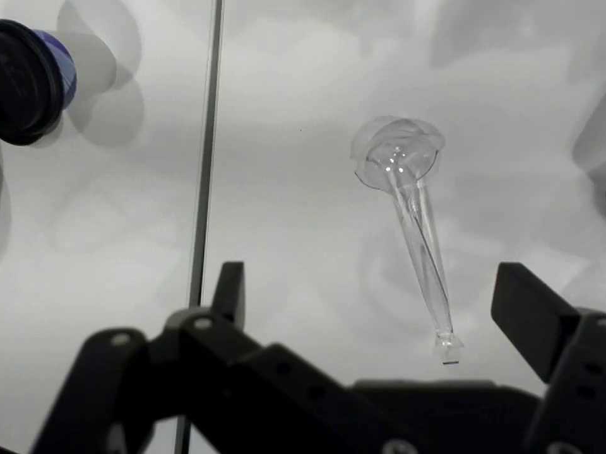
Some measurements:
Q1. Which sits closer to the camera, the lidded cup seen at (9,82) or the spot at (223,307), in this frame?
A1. the spot at (223,307)

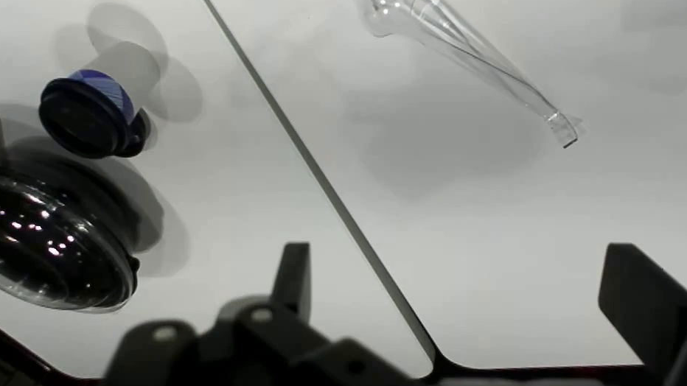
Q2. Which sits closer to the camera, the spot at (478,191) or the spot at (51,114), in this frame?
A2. the spot at (51,114)

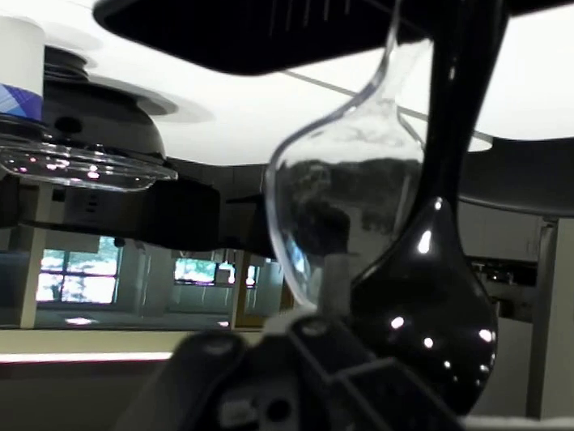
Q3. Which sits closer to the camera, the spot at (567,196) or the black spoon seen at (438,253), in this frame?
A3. the black spoon seen at (438,253)

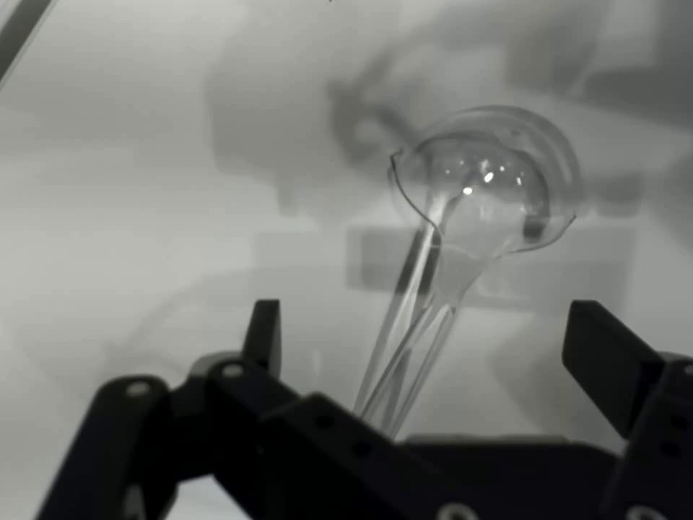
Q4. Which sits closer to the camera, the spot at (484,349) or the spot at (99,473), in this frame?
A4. the spot at (99,473)

